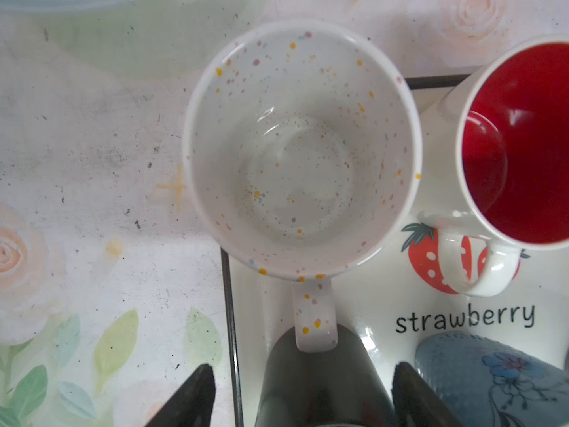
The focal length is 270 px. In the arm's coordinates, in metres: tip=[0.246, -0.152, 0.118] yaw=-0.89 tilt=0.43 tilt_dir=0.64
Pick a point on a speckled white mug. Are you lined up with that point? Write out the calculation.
Speckled white mug: at (303, 149)
Where the gripper would land: (302, 353)
Offset right in the picture: about 0.002 m
Offset up in the picture: about 0.100 m
Picture right, in the arm's axes = (cos(yaw), sin(yaw)) = (cos(-0.89), sin(-0.89)) = (0.629, -0.777)
Picture up, in the arm's axes = (-sin(yaw), cos(yaw)) = (0.777, 0.629)
Move = offset right * picture right + offset up * picture up = 0.002 * (0.629, -0.777) + 0.100 * (0.777, 0.629) = (0.079, 0.061) m
Target = tip + move = (0.246, -0.152) + (0.079, 0.061) = (0.325, -0.091) m
Distance to move = sqrt(0.079^2 + 0.061^2) = 0.100 m
Lined up (within 0.02 m)? 0.100 >= 0.02, so no
